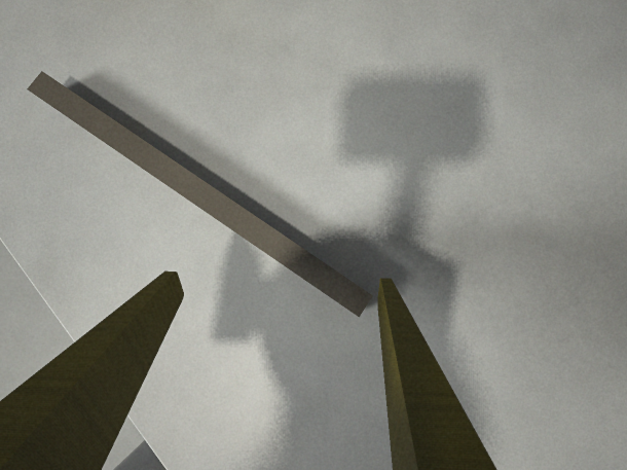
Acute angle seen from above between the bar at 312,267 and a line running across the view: 34°
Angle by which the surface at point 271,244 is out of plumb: 90°
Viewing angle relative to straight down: 6°
